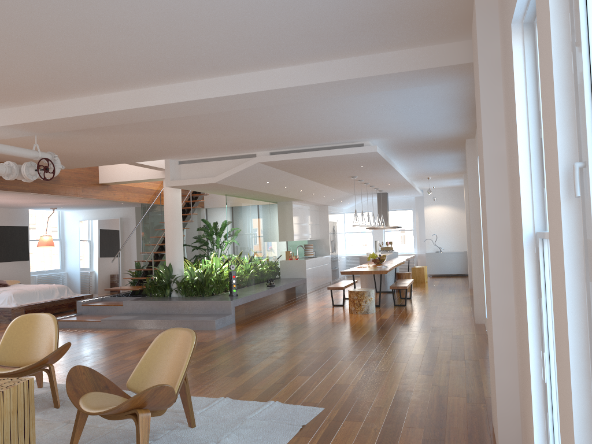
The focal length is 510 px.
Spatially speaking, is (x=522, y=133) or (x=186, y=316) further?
(x=186, y=316)

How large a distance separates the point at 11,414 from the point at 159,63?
8.88ft

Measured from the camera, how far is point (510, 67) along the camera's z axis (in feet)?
8.35

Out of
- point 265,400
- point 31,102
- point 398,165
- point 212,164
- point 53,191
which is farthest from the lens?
point 398,165

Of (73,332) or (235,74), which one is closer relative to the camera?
(235,74)

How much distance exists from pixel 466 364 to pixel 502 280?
8.34 ft

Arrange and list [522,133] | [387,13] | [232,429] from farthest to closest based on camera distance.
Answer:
[232,429]
[387,13]
[522,133]

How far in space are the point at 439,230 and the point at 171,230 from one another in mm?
9387

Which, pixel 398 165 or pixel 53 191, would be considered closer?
pixel 53 191

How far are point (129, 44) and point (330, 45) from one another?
57.8 inches

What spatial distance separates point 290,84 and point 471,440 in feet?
9.83

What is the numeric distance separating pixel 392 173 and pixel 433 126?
11.1ft

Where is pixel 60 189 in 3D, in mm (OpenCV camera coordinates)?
(-4128, -574, 9004)

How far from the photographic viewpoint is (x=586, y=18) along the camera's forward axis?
55.0 inches

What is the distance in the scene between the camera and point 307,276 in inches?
496

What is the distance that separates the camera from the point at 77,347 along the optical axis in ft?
22.9

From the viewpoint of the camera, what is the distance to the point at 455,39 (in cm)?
385

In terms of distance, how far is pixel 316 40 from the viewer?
12.3 feet

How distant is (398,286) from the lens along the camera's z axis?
947 centimetres

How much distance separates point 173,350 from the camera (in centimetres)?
367

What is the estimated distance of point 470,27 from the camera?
3.63 metres

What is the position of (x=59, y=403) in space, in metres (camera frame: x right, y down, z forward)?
(-2.01, 1.54, 4.36)

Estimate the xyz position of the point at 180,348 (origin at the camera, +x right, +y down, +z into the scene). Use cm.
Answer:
(-82, 89, 363)
